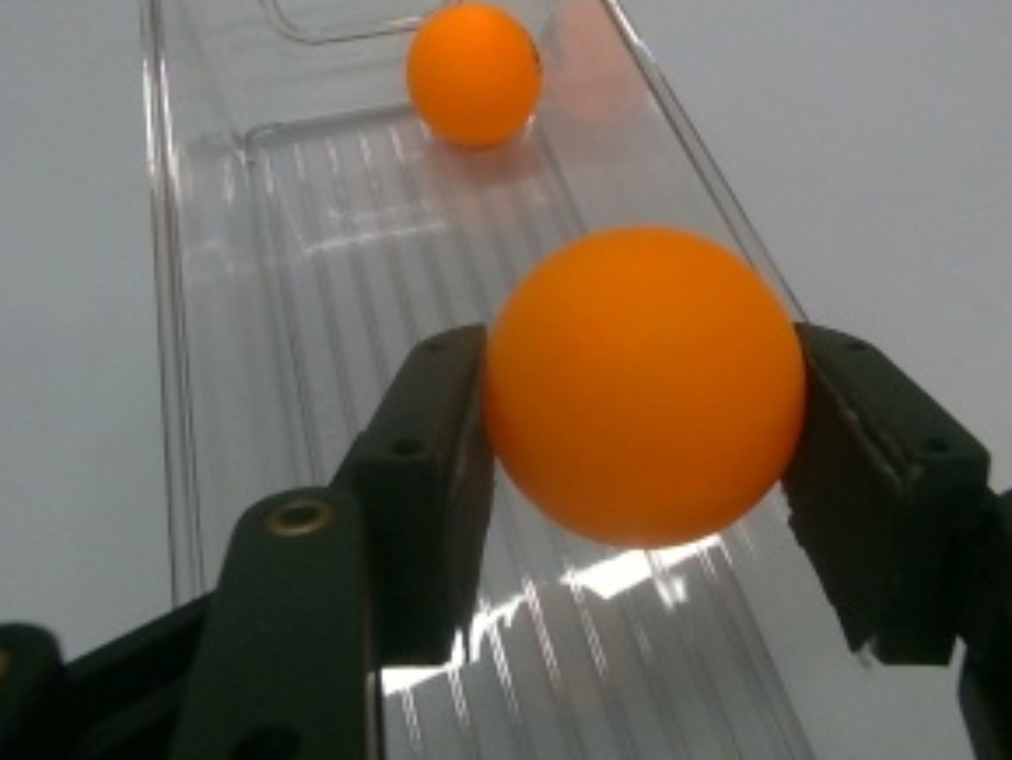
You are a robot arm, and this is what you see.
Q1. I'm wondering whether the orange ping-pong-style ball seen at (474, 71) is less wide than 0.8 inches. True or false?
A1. False

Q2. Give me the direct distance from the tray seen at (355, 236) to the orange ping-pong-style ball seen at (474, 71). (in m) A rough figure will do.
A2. Approximately 0.06 metres

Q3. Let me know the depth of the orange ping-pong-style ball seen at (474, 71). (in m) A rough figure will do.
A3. Approximately 0.21 metres

